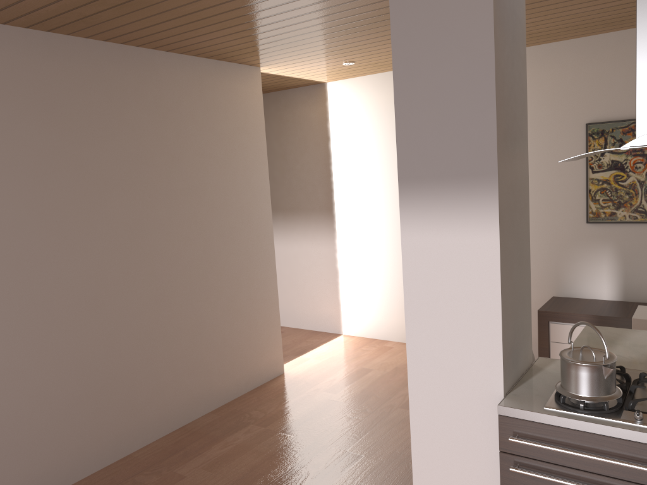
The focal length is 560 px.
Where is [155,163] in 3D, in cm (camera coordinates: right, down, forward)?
(-116, -55, 389)

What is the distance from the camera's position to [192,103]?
415 centimetres

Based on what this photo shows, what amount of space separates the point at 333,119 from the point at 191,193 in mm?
2196

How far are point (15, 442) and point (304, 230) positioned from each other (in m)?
3.68

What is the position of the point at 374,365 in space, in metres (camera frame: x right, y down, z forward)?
(0.46, 1.13, 5.12)

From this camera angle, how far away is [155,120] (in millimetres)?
3875

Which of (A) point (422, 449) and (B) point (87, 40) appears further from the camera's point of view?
(B) point (87, 40)

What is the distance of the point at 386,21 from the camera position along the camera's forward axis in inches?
138

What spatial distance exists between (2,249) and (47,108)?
85cm

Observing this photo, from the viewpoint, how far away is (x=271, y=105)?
6272 mm

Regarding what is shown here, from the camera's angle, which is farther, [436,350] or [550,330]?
[550,330]

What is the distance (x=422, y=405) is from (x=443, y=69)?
1.34 meters

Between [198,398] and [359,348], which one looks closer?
[198,398]

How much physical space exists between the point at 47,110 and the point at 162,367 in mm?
1859

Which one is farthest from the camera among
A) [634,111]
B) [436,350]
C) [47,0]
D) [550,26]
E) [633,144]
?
[634,111]

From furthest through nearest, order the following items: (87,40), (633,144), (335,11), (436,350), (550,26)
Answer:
1. (550,26)
2. (87,40)
3. (335,11)
4. (436,350)
5. (633,144)

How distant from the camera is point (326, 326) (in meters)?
6.27

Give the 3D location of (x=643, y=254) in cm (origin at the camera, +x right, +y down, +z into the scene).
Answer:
(250, 9, 438)

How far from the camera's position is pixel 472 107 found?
2025 millimetres

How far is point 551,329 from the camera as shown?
434 cm

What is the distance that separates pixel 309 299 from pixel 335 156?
1634mm

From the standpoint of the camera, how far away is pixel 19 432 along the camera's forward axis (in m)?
3.16

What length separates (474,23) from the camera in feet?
6.48
